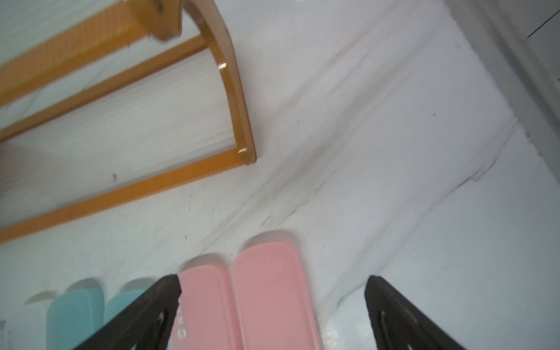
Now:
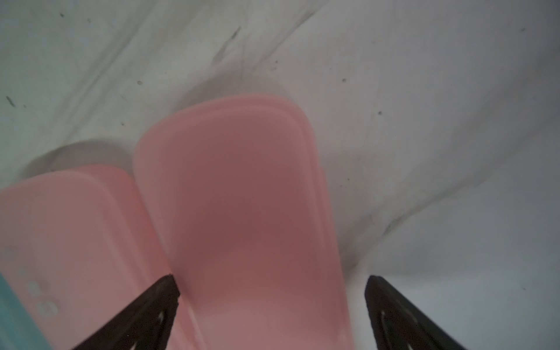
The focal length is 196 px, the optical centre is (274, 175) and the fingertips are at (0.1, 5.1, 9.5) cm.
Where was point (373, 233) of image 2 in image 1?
[332, 305]
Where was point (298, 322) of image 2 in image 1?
out of view
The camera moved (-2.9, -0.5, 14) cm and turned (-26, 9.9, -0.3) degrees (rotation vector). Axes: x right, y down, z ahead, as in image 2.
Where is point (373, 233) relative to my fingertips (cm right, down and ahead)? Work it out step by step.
Match in image 1: (332, 305)
Lens distortion: small
With the camera's turn undone = (332, 305) rotated by (26, -9.9, 0.3) degrees = (290, 199)
Parallax in x = 290 - 373 = -83 px
Pixels from centre = 290 - 274 = 16 px
Depth = (focal length · move right - pixels from centre · move ahead) / parallax = (196 · (-2.9) - 16 · 14) / (-83) = (-568.4 - 224) / (-83) = -792.4 / (-83) = 9.5 cm
Right of the camera ≈ 4.8 cm
Down from the camera ≈ 2.6 cm
Offset = (right, down, depth) - fingertips = (4.8, 2.6, 9.5) - (0.1, 5.1, 9.5) = (4.7, -2.5, 0.0) cm
Would the fingertips close on that exact spot? no
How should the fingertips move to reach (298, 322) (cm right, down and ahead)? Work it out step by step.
Match in image 1: out of view, so can't triangulate
Depth by eye ≈ 10.3 cm
Right of the camera ≈ 1.3 cm
Down from the camera ≈ 7.2 cm
Offset = (right, down, depth) - fingertips = (1.3, 7.2, 10.3) - (0.1, 5.1, 9.5) = (1.2, 2.1, 0.8) cm
Would the fingertips close on that exact spot? no
